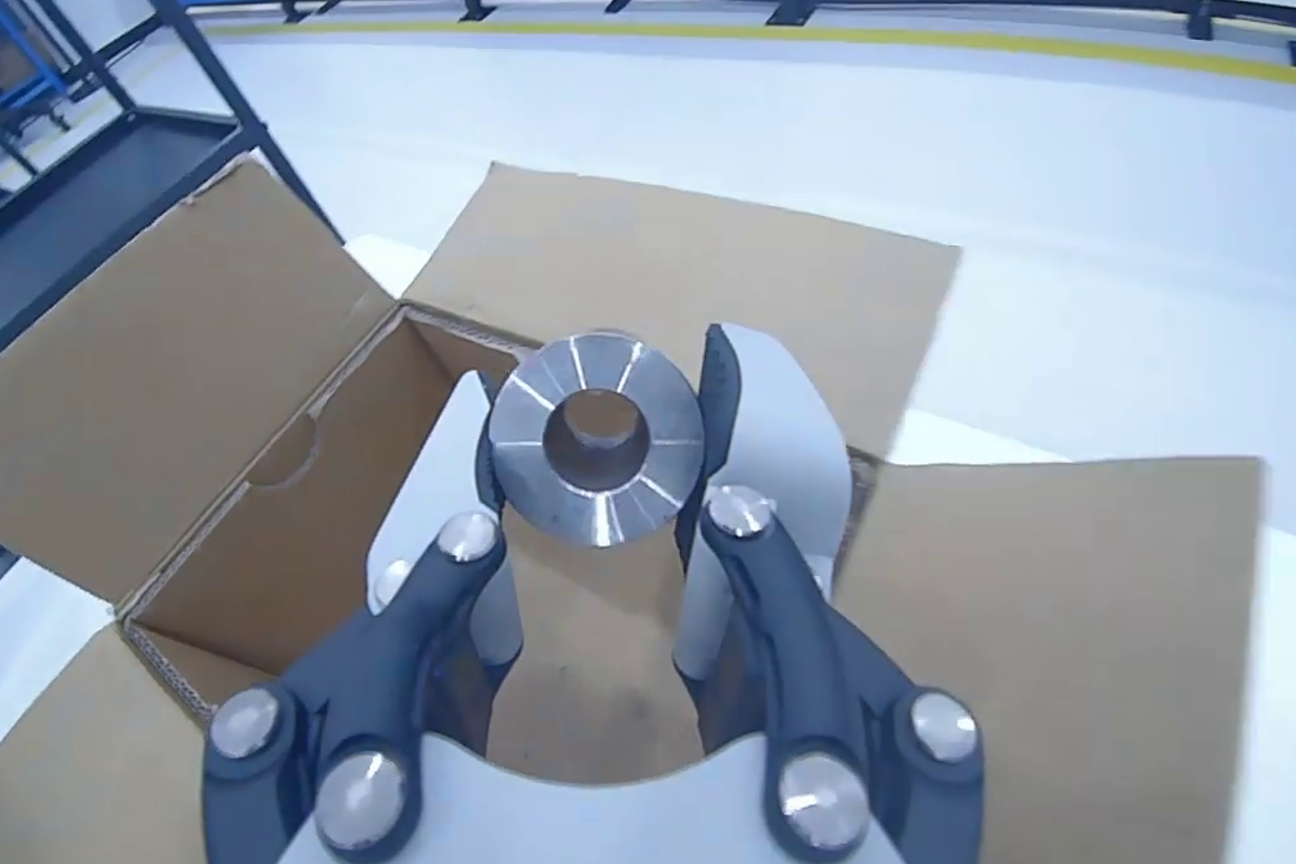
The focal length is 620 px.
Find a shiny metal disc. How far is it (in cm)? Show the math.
Location: (574, 394)
Endpoints: (564, 340), (631, 540)
Size in pixels = √((631 - 564)² + (540 - 340)²) = 211 px
Actual size ≈ 3.8 cm
Depth = focal length · actual size / size in pixels = 620 · 3.8 / 211 = 11.2 cm
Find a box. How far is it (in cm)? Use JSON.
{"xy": [203, 436], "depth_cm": 33.4}
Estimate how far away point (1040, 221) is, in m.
1.317
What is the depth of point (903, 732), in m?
0.066
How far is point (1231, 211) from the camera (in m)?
1.217
